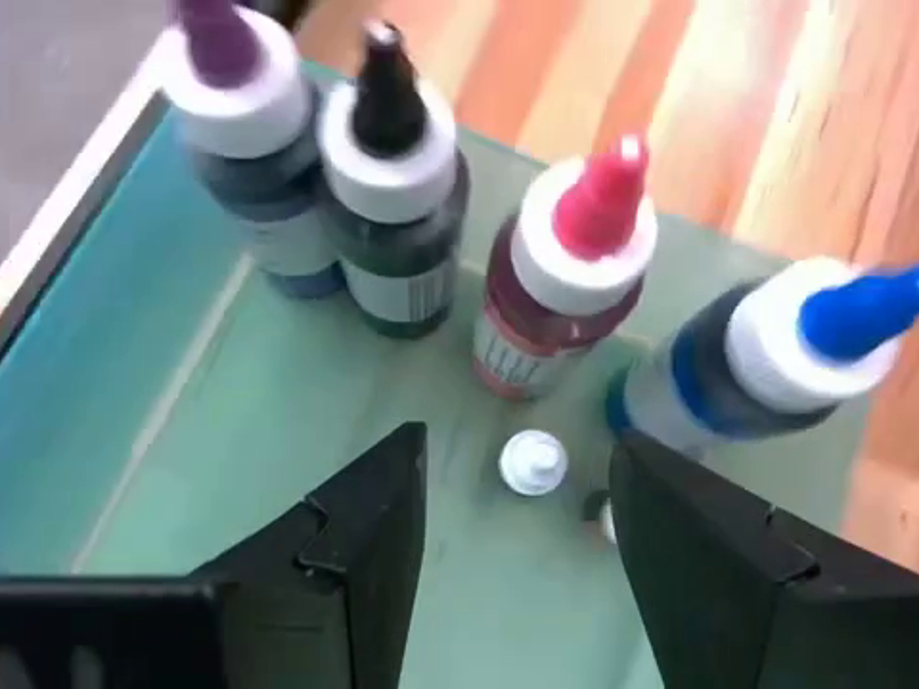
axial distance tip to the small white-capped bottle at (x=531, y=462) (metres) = 0.046
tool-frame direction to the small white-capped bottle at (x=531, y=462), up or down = down
